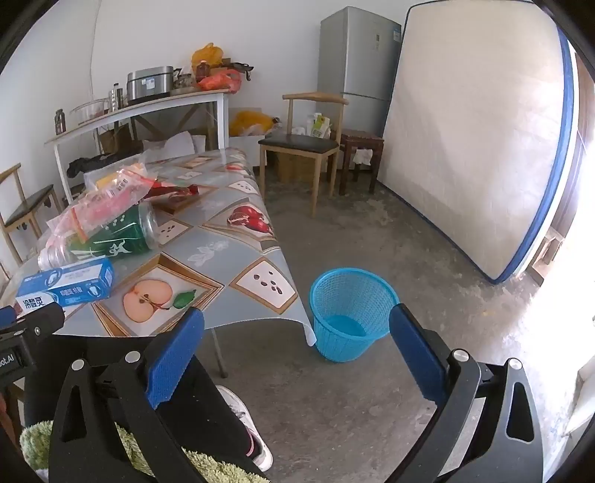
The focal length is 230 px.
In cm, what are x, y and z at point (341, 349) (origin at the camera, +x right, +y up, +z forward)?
(13.1, -29.2, 58.2)

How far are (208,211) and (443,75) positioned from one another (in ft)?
5.827

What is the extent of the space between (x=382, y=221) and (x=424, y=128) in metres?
0.815

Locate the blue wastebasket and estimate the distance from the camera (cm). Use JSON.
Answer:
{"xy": [350, 312], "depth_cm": 77.3}

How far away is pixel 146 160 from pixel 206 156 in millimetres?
921

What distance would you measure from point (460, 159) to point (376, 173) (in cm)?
68.4

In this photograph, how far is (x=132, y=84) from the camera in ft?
2.471

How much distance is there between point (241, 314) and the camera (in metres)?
0.221

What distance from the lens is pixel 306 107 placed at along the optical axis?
2.243 meters

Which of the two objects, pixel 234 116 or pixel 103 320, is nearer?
pixel 103 320

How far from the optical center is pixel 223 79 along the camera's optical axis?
1016 mm

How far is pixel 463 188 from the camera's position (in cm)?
111.2

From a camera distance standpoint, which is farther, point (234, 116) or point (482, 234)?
point (234, 116)

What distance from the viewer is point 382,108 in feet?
5.858

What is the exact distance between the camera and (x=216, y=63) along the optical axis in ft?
4.940

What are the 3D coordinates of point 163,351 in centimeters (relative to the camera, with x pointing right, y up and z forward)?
(-4.9, -4.0, 6.9)

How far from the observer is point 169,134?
1682 millimetres

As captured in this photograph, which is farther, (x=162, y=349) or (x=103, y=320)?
(x=103, y=320)
